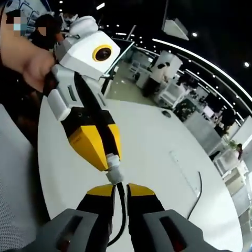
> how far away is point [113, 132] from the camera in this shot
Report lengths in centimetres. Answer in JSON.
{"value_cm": 13.1}
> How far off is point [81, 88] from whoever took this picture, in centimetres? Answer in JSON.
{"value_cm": 14.0}
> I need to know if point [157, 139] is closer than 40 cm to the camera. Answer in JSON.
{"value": false}
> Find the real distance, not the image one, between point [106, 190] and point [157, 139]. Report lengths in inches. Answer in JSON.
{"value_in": 21.8}
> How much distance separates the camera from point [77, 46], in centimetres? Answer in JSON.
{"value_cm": 8.3}
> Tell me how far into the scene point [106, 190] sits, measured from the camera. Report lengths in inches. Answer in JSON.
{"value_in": 3.3}
